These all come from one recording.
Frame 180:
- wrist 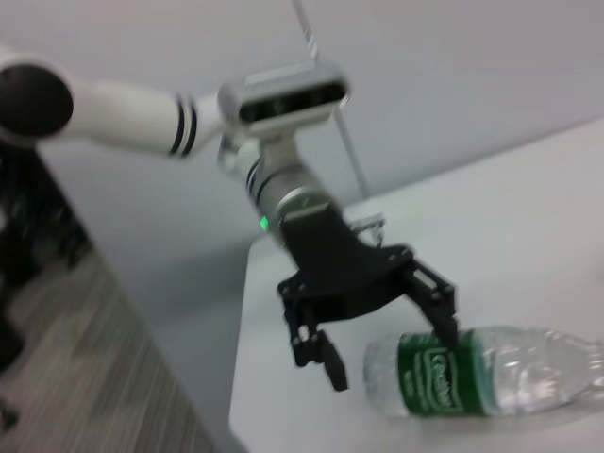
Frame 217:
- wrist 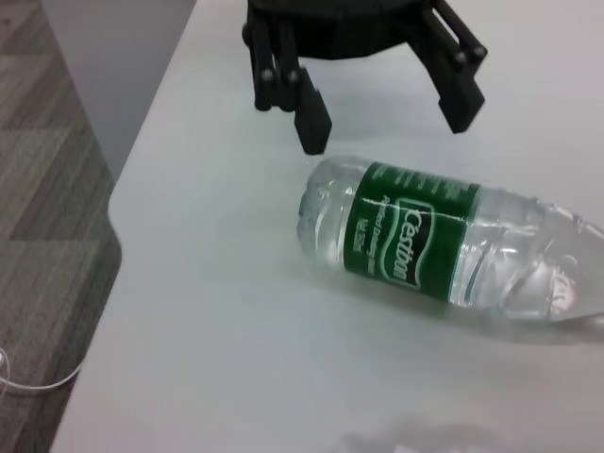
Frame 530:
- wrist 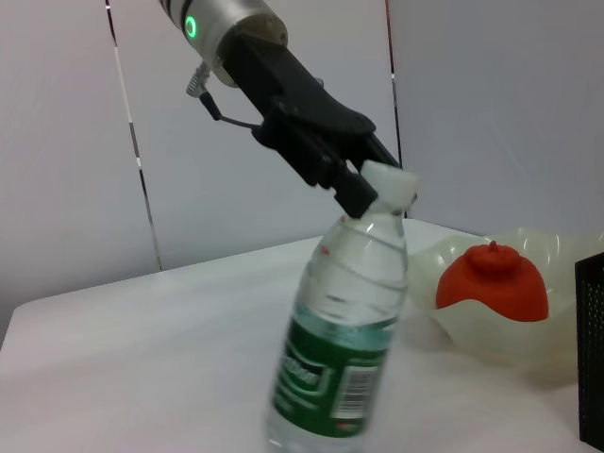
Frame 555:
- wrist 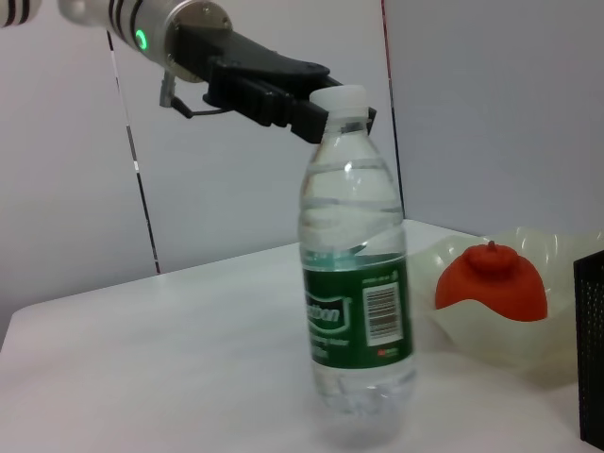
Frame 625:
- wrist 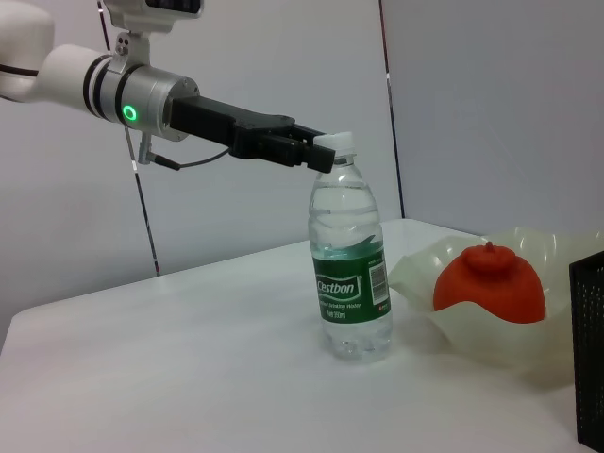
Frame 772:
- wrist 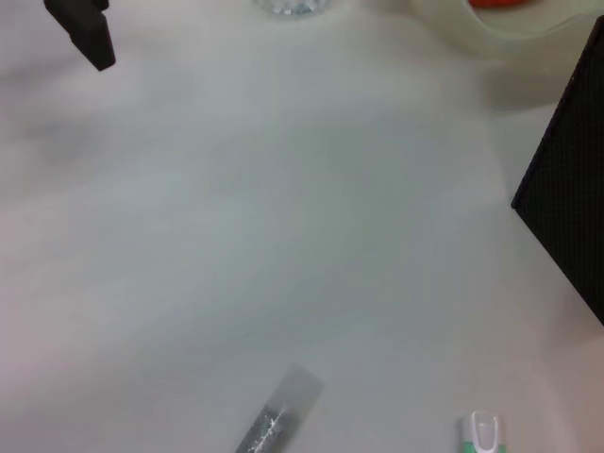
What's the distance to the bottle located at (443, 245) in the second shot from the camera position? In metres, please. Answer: 0.26
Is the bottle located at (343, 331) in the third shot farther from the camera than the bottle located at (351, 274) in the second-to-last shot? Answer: no
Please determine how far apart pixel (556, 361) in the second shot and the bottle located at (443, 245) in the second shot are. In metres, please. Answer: 0.08
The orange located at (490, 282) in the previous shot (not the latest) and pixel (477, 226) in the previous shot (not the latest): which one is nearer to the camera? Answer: orange located at (490, 282) in the previous shot (not the latest)
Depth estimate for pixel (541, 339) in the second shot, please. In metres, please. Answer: 0.28
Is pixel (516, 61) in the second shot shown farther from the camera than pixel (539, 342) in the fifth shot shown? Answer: yes
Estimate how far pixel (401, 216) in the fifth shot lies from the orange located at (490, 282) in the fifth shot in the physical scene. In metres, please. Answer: 0.49
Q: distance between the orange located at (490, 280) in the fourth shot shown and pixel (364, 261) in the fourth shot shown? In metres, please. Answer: 0.19
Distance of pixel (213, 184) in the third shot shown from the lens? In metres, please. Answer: 0.85
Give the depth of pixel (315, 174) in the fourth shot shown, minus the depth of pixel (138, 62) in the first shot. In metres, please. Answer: -0.44
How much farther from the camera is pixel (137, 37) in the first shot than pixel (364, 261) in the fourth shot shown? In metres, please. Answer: 0.44
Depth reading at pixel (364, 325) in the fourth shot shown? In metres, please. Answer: 0.33
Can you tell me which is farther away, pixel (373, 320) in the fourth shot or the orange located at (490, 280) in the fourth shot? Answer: orange located at (490, 280) in the fourth shot
